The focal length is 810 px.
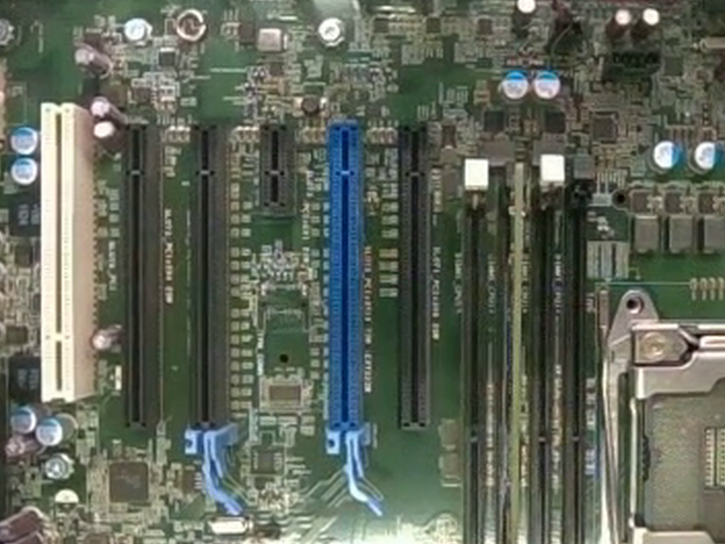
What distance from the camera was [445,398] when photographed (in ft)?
0.805

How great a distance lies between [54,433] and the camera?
0.250 meters

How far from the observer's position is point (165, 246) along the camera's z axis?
10.02 inches

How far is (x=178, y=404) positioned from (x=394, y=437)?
6.6cm

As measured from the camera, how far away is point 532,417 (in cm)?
24.1

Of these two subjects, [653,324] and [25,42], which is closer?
[653,324]

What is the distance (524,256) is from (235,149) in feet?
0.305

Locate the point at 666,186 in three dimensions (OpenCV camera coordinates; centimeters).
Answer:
(9.3, -2.6, 23.9)

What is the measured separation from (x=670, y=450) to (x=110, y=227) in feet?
0.600

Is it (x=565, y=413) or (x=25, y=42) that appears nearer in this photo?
(x=565, y=413)

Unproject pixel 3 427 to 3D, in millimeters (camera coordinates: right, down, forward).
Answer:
(-105, 46, 253)

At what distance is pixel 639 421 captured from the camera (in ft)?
0.774

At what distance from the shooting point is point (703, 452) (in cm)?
23.4

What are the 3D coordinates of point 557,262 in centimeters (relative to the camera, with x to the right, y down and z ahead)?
(5.9, -0.3, 24.1)

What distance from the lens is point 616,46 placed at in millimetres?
239

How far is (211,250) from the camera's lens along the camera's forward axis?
252mm

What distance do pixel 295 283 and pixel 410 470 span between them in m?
0.067

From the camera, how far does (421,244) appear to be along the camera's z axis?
0.245 meters

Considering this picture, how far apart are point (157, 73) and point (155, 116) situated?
0.043 feet

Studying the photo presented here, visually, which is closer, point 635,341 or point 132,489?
point 635,341

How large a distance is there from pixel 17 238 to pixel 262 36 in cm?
9.6
